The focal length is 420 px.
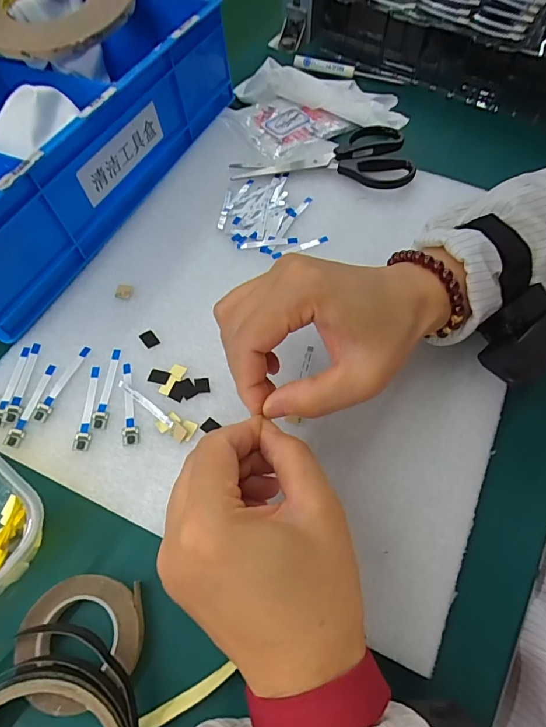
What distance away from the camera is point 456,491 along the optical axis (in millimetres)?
258

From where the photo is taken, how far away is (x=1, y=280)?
0.961 ft

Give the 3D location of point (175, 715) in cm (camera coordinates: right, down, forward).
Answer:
(-4.9, 17.8, 20.8)

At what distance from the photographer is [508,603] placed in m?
0.235

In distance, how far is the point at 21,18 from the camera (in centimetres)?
42.3

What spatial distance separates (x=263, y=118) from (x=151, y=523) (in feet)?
1.272

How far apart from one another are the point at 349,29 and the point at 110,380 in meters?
0.454

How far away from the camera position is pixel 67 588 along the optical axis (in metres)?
0.233

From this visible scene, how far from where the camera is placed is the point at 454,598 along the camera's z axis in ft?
0.756

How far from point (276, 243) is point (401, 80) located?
0.274 metres

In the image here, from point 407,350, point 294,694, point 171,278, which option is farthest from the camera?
point 171,278

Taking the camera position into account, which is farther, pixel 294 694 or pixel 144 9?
pixel 144 9

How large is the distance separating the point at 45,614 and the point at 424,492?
0.227 metres

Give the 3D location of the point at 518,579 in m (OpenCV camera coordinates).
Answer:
(0.146, 0.129, 0.240)

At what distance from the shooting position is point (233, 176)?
0.389 meters

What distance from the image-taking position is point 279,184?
0.380m

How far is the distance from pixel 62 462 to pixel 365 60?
50.6 cm

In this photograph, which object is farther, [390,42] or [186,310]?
[390,42]

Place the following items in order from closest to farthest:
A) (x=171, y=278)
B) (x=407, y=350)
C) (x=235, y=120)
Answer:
(x=407, y=350)
(x=171, y=278)
(x=235, y=120)

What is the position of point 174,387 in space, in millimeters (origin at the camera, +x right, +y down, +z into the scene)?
(-68, 17, 293)

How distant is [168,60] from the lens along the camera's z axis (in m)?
0.361

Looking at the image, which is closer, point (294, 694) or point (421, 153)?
point (294, 694)

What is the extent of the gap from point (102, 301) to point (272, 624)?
26.1 cm
